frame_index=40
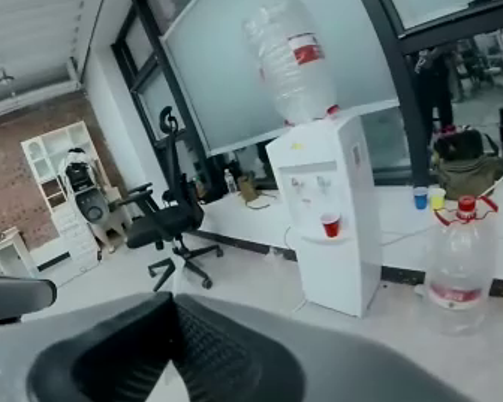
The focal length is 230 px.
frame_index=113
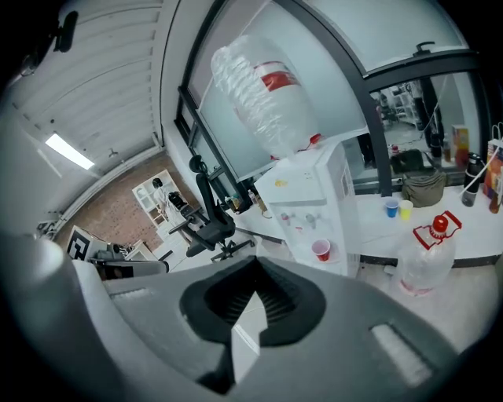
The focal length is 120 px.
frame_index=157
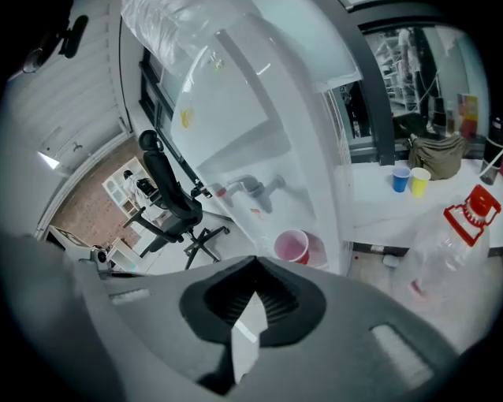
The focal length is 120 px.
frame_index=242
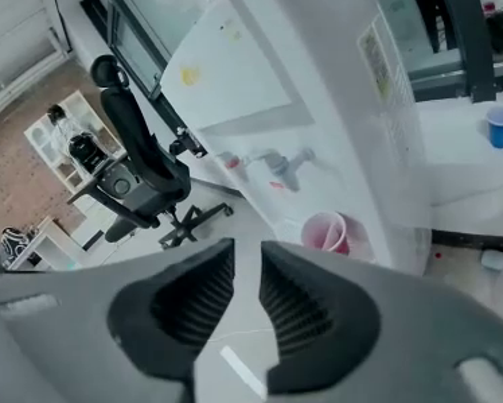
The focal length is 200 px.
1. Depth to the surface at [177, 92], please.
1 foot.
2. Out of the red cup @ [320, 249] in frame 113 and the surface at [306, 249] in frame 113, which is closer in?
The red cup @ [320, 249] in frame 113.
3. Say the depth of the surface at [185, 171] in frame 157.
7 feet.
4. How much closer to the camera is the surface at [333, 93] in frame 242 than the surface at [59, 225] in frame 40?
7 feet.
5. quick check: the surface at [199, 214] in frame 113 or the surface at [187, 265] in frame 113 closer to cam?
The surface at [199, 214] in frame 113.
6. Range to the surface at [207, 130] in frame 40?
7 feet.
